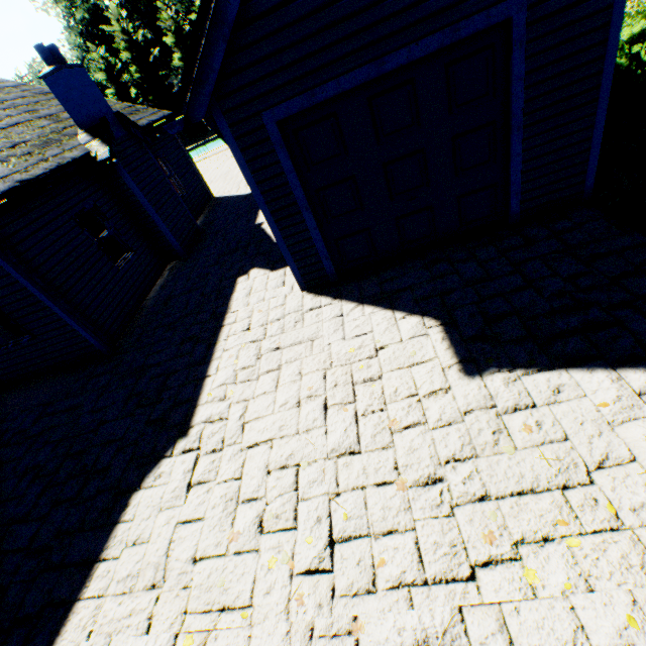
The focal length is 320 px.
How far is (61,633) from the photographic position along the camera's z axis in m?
3.36

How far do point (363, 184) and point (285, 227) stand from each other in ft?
4.90

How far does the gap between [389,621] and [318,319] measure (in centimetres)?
398

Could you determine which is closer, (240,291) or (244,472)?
(244,472)

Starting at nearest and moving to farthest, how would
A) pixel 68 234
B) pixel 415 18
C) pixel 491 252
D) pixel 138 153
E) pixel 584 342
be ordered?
1. pixel 584 342
2. pixel 415 18
3. pixel 491 252
4. pixel 68 234
5. pixel 138 153

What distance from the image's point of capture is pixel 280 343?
18.2 ft

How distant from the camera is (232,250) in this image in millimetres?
9430

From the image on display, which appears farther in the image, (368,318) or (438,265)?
(438,265)

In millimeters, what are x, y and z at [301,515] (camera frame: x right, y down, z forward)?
(-226, 2006, 3369)

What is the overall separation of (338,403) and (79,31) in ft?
230

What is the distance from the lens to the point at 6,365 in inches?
302

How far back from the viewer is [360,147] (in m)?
4.88

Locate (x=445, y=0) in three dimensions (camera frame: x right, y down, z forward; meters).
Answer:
(1.45, -3.82, 3.83)

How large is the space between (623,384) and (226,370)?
5176 millimetres

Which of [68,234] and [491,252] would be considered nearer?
[491,252]

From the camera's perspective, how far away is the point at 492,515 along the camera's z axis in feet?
9.20

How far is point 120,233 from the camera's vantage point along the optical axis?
29.0 ft

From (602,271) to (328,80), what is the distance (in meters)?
4.42

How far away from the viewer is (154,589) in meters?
3.34

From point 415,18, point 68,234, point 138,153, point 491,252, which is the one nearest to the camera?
point 415,18

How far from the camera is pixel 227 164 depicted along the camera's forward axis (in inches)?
807

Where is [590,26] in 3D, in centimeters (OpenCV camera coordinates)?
(333, -368, 402)

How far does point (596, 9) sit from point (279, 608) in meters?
7.40
